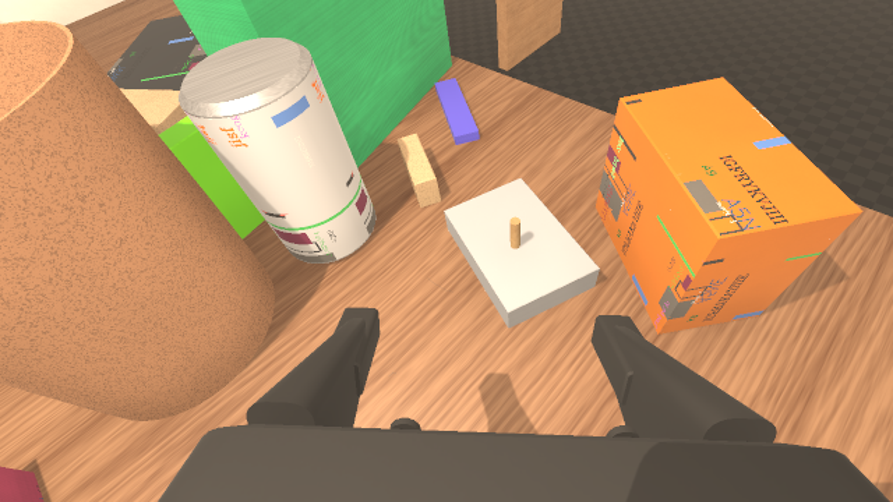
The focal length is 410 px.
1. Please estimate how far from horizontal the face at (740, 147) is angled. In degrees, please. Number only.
0
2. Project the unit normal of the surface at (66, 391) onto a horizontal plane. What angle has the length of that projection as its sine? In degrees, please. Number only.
89
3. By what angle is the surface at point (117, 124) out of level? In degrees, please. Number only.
90
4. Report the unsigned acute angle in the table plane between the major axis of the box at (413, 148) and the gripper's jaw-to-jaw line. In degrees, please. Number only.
71
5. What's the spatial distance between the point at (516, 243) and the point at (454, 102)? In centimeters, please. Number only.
17.5
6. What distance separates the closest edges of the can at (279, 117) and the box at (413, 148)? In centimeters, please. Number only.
3.1
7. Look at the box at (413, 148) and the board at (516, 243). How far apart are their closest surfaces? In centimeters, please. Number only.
2.6
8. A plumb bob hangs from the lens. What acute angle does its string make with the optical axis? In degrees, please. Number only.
38
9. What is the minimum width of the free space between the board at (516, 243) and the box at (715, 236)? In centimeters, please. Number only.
2.1
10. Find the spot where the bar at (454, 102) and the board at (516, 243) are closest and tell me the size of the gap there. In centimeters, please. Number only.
7.3
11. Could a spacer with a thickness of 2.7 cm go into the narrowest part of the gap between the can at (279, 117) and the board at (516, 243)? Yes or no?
yes
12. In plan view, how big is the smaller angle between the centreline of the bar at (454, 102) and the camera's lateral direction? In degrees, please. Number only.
78
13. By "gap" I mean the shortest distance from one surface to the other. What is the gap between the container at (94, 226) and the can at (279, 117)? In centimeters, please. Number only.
1.6
